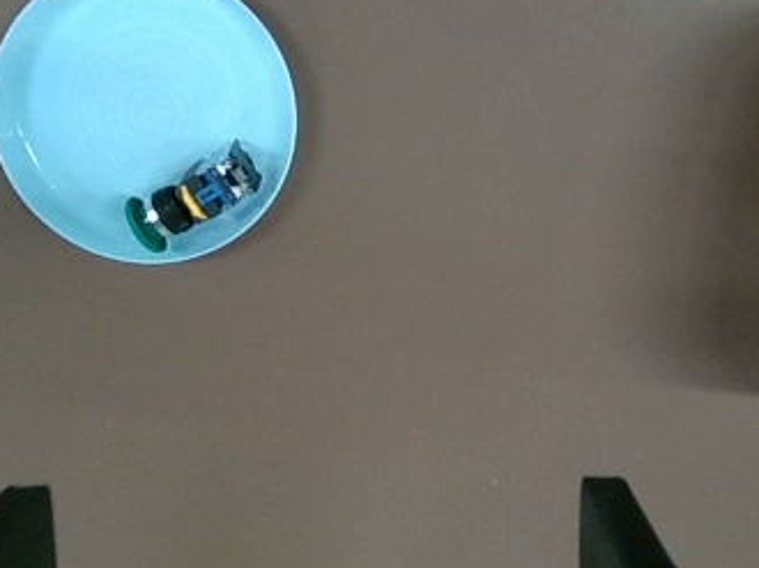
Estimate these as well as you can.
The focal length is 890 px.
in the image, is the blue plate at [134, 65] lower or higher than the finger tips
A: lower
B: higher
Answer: B
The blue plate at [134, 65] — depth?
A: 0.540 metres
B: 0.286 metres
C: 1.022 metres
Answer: A
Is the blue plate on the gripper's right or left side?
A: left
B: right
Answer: A
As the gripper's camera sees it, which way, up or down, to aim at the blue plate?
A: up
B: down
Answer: A
